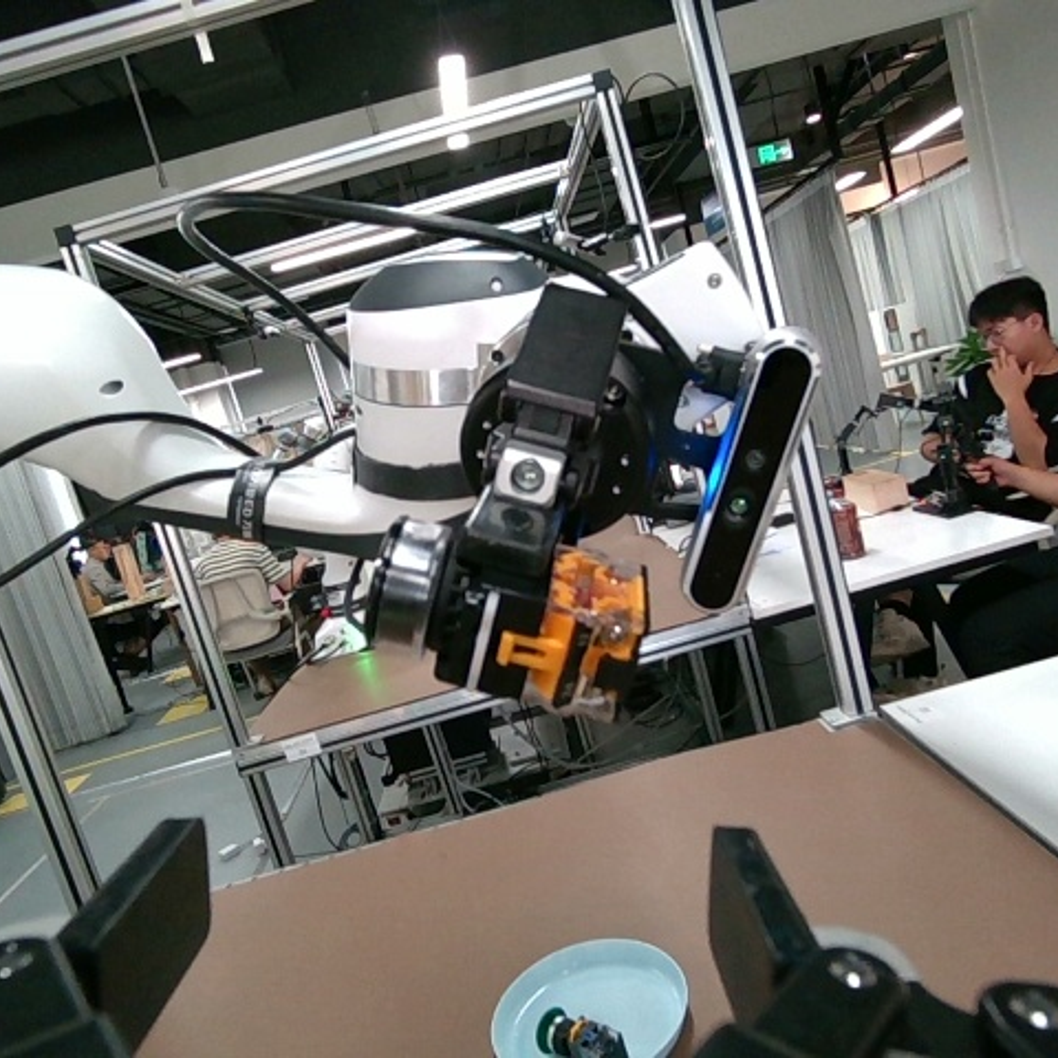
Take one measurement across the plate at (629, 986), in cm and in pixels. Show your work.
True span ≈ 17.3 cm
Opposite edges: (503, 998), (686, 998)
Span in pixels = 686 - 503 = 183 px
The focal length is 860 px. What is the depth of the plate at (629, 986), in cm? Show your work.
Depth = focal length · true span / span in pixels = 860 · 17.3 / 183 = 81.3 cm
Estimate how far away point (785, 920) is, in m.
0.116
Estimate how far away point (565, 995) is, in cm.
81.5
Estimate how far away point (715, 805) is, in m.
1.104
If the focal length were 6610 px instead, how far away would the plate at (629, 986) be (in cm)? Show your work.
Depth = focal length · true span / span in pixels = 6610 · 17.3 / 183 = 624.9 cm
